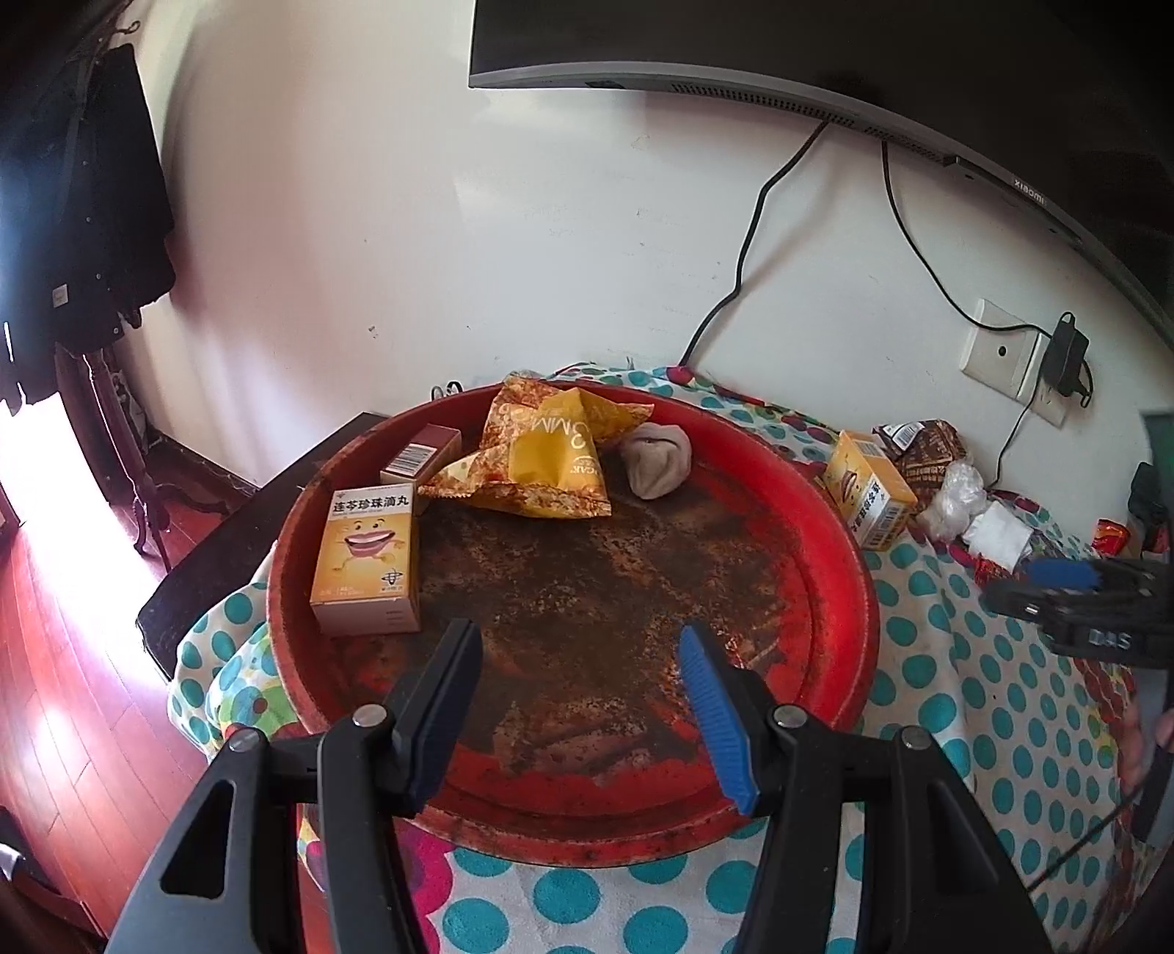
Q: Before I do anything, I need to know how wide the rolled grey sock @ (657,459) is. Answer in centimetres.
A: 4.9cm
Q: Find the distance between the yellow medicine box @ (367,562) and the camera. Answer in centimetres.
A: 20.2cm
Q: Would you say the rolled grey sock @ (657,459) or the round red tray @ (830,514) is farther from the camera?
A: the rolled grey sock
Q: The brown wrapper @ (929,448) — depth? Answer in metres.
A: 0.330m
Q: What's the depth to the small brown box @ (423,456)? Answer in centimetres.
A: 27.4cm
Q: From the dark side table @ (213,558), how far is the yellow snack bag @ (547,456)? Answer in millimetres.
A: 453mm
